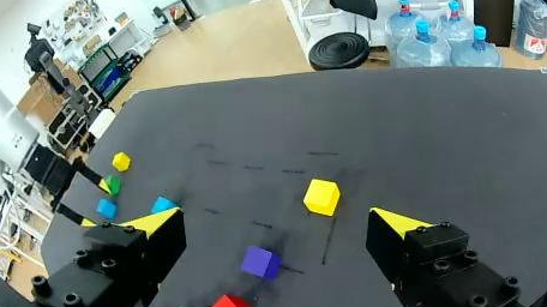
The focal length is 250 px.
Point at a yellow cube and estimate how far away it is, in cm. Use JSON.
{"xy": [323, 194], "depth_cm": 27.4}
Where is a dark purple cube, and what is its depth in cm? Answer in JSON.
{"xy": [259, 263], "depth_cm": 24.0}
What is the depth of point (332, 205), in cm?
27.7
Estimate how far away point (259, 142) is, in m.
0.411
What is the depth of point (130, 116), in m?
0.723
